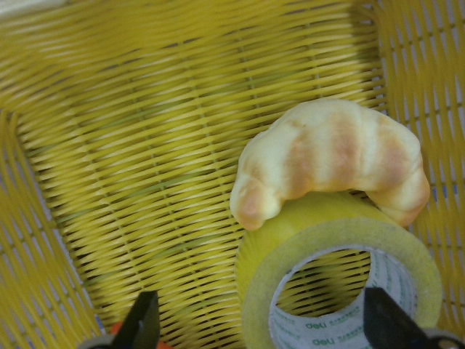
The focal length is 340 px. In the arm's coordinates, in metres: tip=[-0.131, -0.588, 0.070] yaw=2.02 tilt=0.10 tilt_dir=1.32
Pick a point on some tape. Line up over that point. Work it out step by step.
Tape: pixel (318, 225)
Where the gripper would land: (255, 284)
Offset right in the picture ≈ 0.032 m
Offset up in the picture ≈ 0.031 m
Picture right, in the arm's axes = (cos(yaw), sin(yaw)) = (cos(2.02), sin(2.02)) = (-0.434, 0.901)
Picture up, in the arm's axes = (-sin(yaw), cos(yaw)) = (-0.901, -0.434)
Move = offset right * picture right + offset up * picture up = 0.032 * (-0.434, 0.901) + 0.031 * (-0.901, -0.434) = (-0.042, 0.015) m
New position = tip + move = (-0.131, -0.588) + (-0.042, 0.015) = (-0.173, -0.573) m
Length of the move = sqrt((-0.042)^2 + 0.015^2) = 0.045 m
Lined up already (within 0.02 m)? 0.045 >= 0.02, so no
